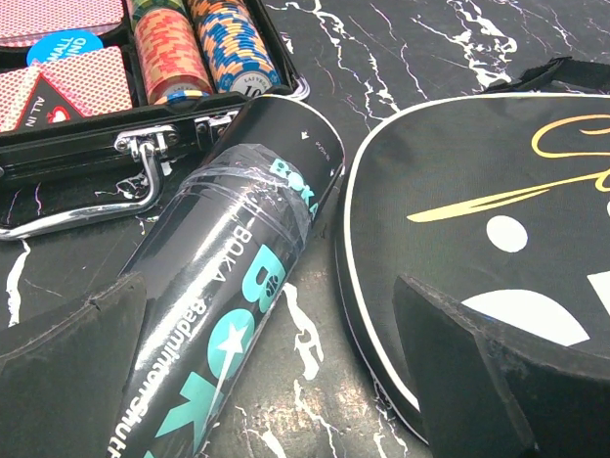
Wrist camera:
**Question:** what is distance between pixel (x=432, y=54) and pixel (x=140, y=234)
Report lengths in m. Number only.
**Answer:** 0.272

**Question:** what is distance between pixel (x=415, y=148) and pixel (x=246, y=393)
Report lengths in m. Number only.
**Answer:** 0.164

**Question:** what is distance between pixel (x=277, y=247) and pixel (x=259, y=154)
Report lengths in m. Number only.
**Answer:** 0.044

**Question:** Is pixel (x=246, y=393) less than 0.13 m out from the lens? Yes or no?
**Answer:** no

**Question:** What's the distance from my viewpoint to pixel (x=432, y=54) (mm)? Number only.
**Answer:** 353

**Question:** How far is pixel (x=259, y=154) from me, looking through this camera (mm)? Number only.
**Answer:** 191

